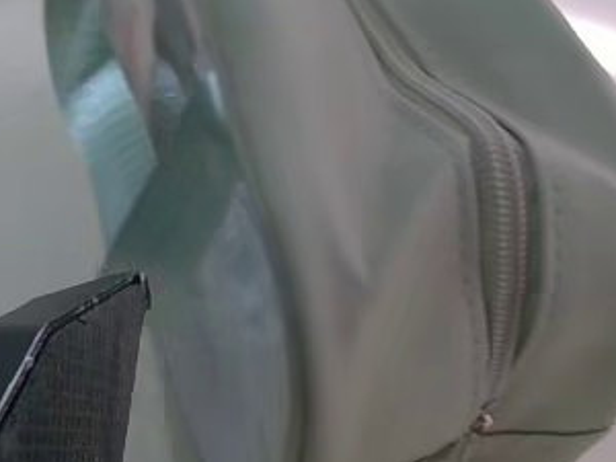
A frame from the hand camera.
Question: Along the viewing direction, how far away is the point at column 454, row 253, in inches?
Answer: Roughly 5.3 inches from the viewpoint.

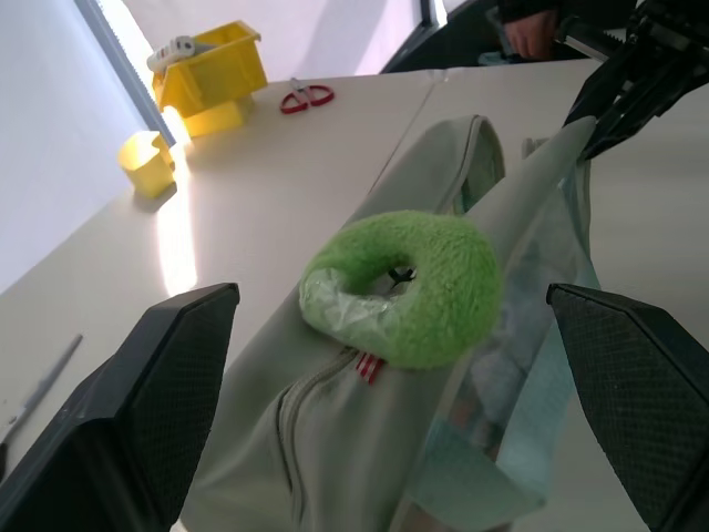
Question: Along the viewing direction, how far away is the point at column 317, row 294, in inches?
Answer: Roughly 5.1 inches from the viewpoint.

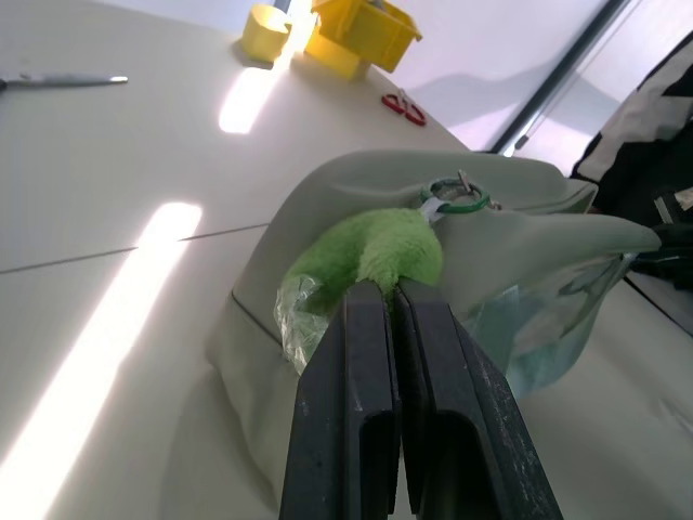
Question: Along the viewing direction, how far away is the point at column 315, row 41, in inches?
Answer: Roughly 28.4 inches from the viewpoint.

